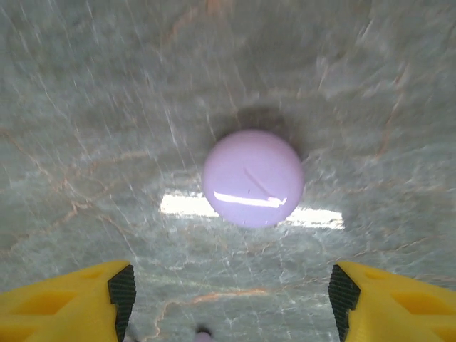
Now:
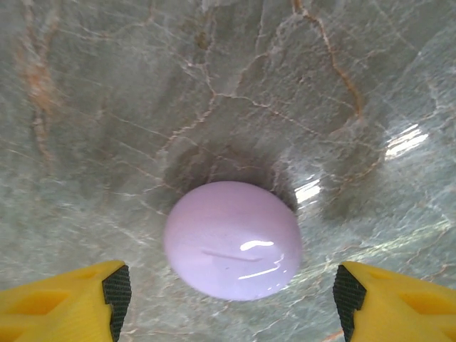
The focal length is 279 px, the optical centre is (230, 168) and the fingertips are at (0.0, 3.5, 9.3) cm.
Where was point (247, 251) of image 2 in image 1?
[271, 186]
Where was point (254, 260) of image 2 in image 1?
[270, 195]
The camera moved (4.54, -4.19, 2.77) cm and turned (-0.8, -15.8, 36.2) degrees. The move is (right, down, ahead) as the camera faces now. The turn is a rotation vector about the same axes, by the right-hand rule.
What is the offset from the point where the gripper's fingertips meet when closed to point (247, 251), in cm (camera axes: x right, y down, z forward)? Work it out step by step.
In image 1: (271, 186)
Lens distortion: small
Without the rotation = (271, 186) rotated by (0.8, 15.8, -36.2) degrees = (352, 129)
Shift in y = 129 - 251 = -122 px
Pixels from centre = 129 - 168 = -39 px
Depth = (focal length * move down - pixels from centre * move ahead) / shift = (279 * (-4.19) - (-39) * 2.77) / (-122) = (-1169.01 - (-108.03)) / (-122) = -1060.98 / (-122) = 8.7 cm
Right of the camera = (x - centre x) * depth / focal length = (247 - 230) * 8.7 / 279 = 0.5 cm
Down from the camera = (y - centre y) * depth / focal length = (251 - 168) * 8.7 / 279 = 2.6 cm
Offset = (right, down, depth) - fingertips = (0.5, 2.6, 8.7) - (0.0, 3.5, 9.3) = (0.5, -0.9, -0.6) cm
Between the fingers? maybe
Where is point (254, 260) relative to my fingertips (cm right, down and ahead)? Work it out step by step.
In image 1: (270, 195)
Lens distortion: small
Without the rotation = (270, 195) rotated by (0.8, 15.8, -36.2) degrees = (357, 137)
Shift in y = 137 - 260 = -123 px
Pixels from centre = 137 - 168 = -31 px
Depth = (focal length * move down - pixels from centre * move ahead) / shift = (279 * (-4.19) - (-31) * 2.77) / (-123) = (-1169.01 - (-85.87)) / (-123) = -1083.14 / (-123) = 8.8 cm
Right of the camera = (x - centre x) * depth / focal length = (254 - 230) * 8.8 / 279 = 0.8 cm
Down from the camera = (y - centre y) * depth / focal length = (260 - 168) * 8.8 / 279 = 2.9 cm
Offset = (right, down, depth) - fingertips = (0.8, 2.9, 8.8) - (0.0, 3.5, 9.3) = (0.8, -0.6, -0.5) cm
Between the fingers? yes
